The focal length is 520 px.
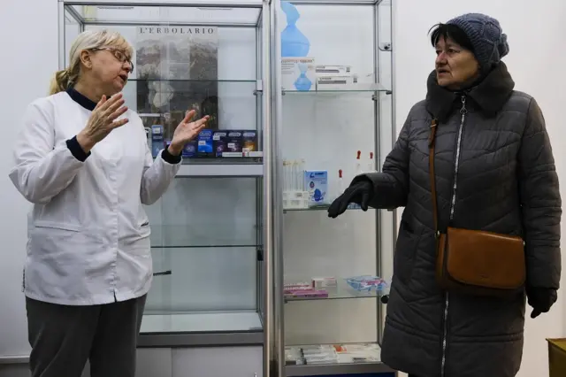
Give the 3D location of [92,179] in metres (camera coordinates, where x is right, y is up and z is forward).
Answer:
(-0.64, 0.03, 1.74)

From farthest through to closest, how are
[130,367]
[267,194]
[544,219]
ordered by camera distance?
1. [267,194]
2. [130,367]
3. [544,219]

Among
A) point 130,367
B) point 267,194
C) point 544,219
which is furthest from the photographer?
point 267,194

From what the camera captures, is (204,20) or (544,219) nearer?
(544,219)

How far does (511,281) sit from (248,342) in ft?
4.03

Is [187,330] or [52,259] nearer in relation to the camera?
[52,259]

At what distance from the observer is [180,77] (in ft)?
8.16

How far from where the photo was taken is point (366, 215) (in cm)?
264

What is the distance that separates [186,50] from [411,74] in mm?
1155

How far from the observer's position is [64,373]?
67.4 inches

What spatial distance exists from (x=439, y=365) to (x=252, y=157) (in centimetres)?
123

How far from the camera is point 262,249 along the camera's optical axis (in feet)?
8.03

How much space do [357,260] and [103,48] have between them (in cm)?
160

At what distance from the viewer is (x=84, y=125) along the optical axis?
5.82ft

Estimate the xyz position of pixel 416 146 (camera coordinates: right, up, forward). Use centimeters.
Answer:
(45, 14, 175)

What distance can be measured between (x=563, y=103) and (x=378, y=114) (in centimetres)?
107

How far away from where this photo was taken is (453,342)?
1.60 meters

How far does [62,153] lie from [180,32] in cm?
111

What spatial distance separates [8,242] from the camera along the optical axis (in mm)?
2543

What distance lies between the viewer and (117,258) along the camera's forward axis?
1.77 m

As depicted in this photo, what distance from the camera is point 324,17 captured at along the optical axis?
263 centimetres

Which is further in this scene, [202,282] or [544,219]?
[202,282]

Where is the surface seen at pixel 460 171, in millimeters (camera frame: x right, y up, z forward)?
(554, 54, 1614)
